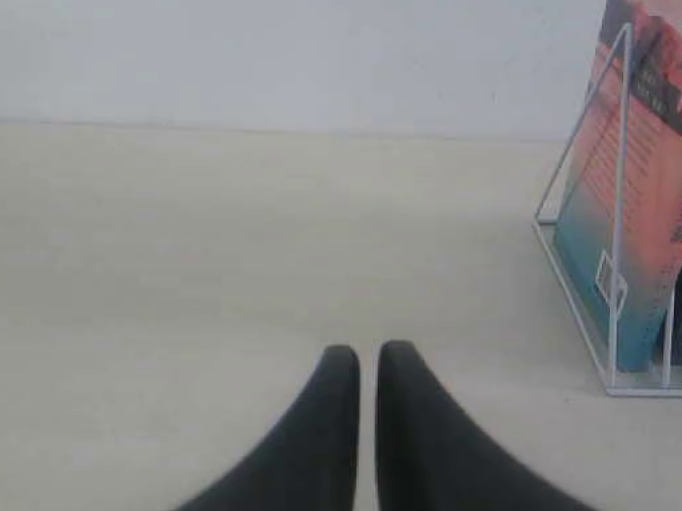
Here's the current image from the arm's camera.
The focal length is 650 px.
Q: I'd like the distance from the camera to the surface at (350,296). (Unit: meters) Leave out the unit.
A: 0.456
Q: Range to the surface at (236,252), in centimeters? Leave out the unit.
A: 50.1
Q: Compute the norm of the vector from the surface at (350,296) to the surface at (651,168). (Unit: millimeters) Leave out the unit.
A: 207
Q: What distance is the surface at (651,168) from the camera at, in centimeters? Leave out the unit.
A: 37.1
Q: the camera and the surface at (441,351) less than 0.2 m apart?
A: No.
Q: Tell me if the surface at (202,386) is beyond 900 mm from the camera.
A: No.
